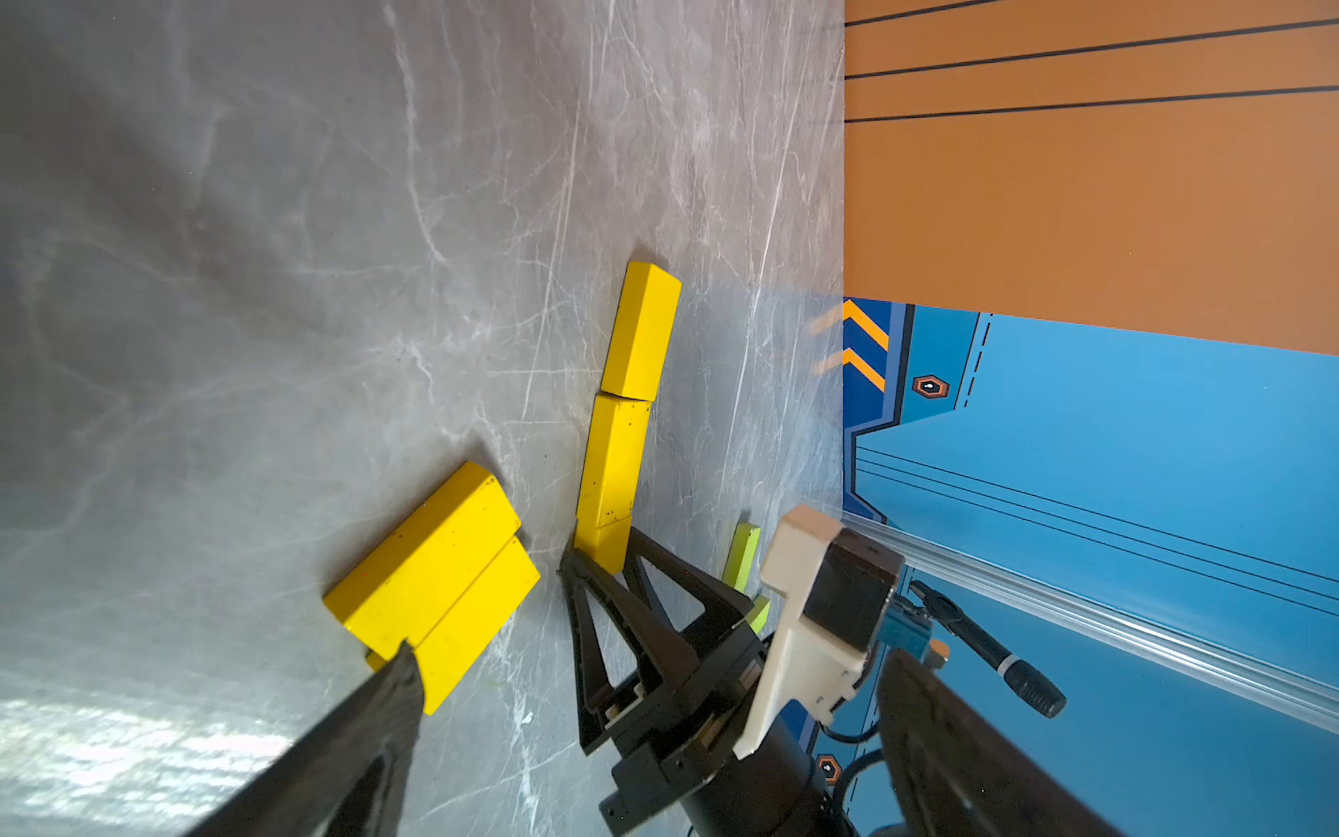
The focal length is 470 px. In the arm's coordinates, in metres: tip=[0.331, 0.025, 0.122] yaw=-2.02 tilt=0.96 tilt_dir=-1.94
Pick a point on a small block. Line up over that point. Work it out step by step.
Small block: at (476, 617)
Where the gripper would land: (381, 498)
Error right in the image ≈ 0.016 m
Error up in the image ≈ -0.052 m
Image right, in the arm's axes = (cos(yaw), sin(yaw)) = (cos(-2.02), sin(-2.02)) = (-0.434, -0.901)
Image up, in the arm's axes = (-sin(yaw), cos(yaw)) = (0.901, -0.434)
Move = error right · image right + error up · image up = 0.016 · (-0.434, -0.901) + (-0.052) · (0.901, -0.434) = (-0.054, 0.008) m
Target = tip + move = (0.331, 0.025) + (-0.054, 0.008) = (0.277, 0.033) m
Length of the move = √((-0.054)² + 0.008²) = 0.055 m
Lined up to begin with (within 0.02 m)? 0.055 ≥ 0.02, so no
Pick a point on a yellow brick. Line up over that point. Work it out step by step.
Yellow brick: at (644, 323)
Where the gripper would land: (381, 498)
Error right in the image ≈ 0.123 m
Error up in the image ≈ 0.033 m
Image right, in the arm's axes = (cos(yaw), sin(yaw)) = (cos(-2.02), sin(-2.02)) = (-0.434, -0.901)
Image up, in the arm's axes = (-sin(yaw), cos(yaw)) = (0.901, -0.434)
Move = error right · image right + error up · image up = 0.123 · (-0.434, -0.901) + 0.033 · (0.901, -0.434) = (-0.024, -0.125) m
Target = tip + move = (0.331, 0.025) + (-0.024, -0.125) = (0.307, -0.100) m
Length of the move = √((-0.024)² + (-0.125)²) = 0.127 m
Lined up to begin with (within 0.02 m)? 0.127 ≥ 0.02, so no
